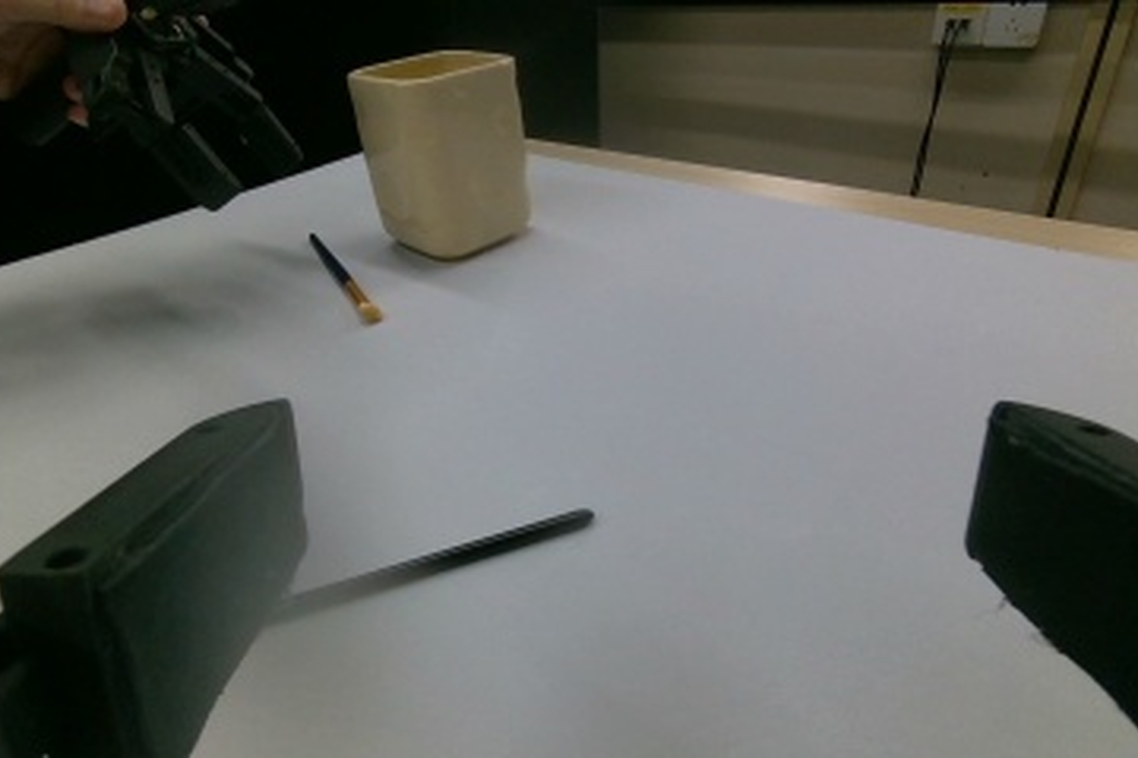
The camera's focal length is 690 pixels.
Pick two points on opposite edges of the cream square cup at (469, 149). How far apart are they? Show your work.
True size ≈ 9.6 cm
Endpoints: (372, 170), (524, 138)
Apparent size = √((524 - 372)² + (170 - 138)²) = 155 px
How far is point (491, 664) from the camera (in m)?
0.197
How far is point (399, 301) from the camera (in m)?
0.397
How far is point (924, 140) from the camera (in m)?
1.383
